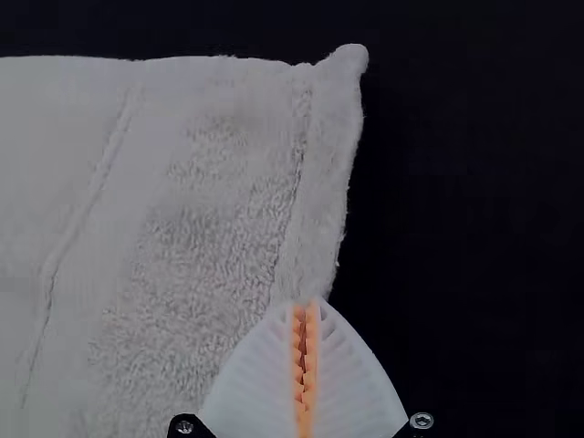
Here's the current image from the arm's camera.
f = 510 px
Question: How much distance lies between the surface at <123, 128> and the surface at <444, 43>, point to point?
Answer: 12.4 centimetres

Question: How much distance lies between the surface at <493, 61> and the surface at <111, 238>, point to point?
Answer: 14.7 centimetres

Question: How much distance lies between the surface at <169, 46> and the surface at <553, 354>, point to point?
Answer: 18.1 centimetres

Question: closer one? the surface at <354, 36> / the surface at <553, 354>
Answer: The surface at <553, 354>

Question: Please tell me the depth of the surface at <169, 46> as seen from the camera.
Answer: 19.1 centimetres

Question: How far from the camera would you say the surface at <493, 61> is?
Answer: 15.7 centimetres

Question: Is it more than 40 centimetres from the camera to the surface at <123, 128>? True or false?
Answer: False

